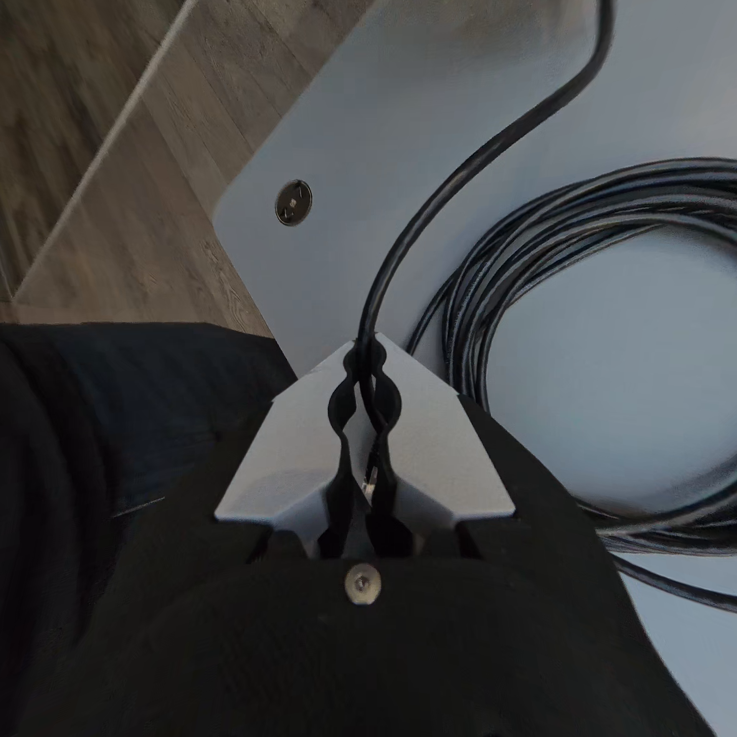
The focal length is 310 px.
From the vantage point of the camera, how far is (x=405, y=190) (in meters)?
0.207

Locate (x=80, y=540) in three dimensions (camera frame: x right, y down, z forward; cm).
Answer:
(-15.3, 9.1, 16.4)

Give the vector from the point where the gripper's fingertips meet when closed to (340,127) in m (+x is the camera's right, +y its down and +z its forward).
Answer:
(-0.019, -0.163, 0.073)

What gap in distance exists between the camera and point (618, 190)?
0.506 ft

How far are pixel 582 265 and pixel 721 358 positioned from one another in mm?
76

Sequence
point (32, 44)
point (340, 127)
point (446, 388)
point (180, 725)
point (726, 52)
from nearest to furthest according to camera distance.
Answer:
point (180, 725) < point (446, 388) < point (726, 52) < point (340, 127) < point (32, 44)

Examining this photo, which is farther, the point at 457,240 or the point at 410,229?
the point at 457,240

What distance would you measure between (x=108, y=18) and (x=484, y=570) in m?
2.809

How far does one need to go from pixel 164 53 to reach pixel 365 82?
1.994 meters

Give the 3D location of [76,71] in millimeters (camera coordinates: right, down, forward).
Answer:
(-1662, -1686, 1758)

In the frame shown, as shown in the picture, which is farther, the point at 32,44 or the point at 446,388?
the point at 32,44

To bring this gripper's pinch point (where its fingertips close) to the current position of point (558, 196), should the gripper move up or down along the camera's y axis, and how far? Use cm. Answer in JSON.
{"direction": "up", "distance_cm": 7.6}

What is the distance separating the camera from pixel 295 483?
7.1cm

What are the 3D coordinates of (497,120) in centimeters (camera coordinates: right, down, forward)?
(7.7, -14.8, 18.4)

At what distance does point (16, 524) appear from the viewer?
14.7 centimetres

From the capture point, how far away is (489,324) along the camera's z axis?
179 millimetres

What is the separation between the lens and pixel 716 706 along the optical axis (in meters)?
0.148

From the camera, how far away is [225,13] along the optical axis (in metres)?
1.276

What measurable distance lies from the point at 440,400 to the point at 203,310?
4.839 ft

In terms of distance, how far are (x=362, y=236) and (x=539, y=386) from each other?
0.152 m

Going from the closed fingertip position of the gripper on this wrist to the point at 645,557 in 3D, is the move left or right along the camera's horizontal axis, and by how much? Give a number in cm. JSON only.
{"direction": "right", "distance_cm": 14.3}

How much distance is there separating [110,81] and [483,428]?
8.419ft

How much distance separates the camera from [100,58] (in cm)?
165.4

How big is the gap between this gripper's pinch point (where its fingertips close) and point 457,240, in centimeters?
9.7

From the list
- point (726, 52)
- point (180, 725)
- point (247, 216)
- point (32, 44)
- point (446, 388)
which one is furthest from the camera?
point (32, 44)

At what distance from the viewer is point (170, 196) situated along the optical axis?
4.678ft

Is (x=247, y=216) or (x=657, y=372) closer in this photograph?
(x=657, y=372)
